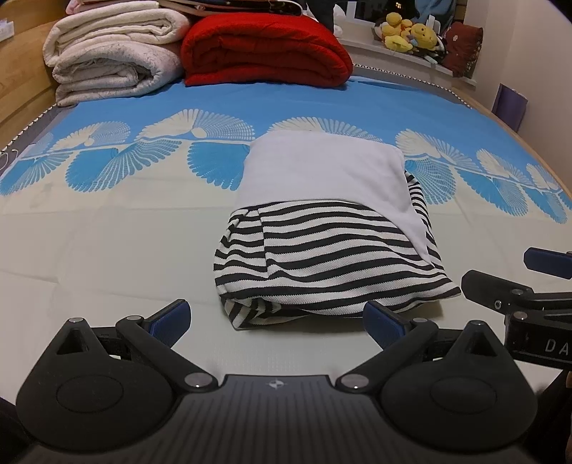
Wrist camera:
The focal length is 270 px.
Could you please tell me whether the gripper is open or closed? The gripper is open.
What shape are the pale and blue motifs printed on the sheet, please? Fan-like, with radiating segments
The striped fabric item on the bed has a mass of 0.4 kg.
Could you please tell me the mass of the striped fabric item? 0.4 kg
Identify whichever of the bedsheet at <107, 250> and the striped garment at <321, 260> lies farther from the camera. the bedsheet
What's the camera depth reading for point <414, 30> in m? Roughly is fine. around 1.02m
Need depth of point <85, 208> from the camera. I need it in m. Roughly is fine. around 0.36m
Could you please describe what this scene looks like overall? A black gripper is positioned over a bed with a cream and blue sheet, facing a piece of fabric that has a plain pale part and a black-and-white striped part. Folded blankets or quilts, including a red one, are piled at the far side. Yellow plush toys sit on a ledge in the background.
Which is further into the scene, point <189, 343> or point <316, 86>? point <316, 86>
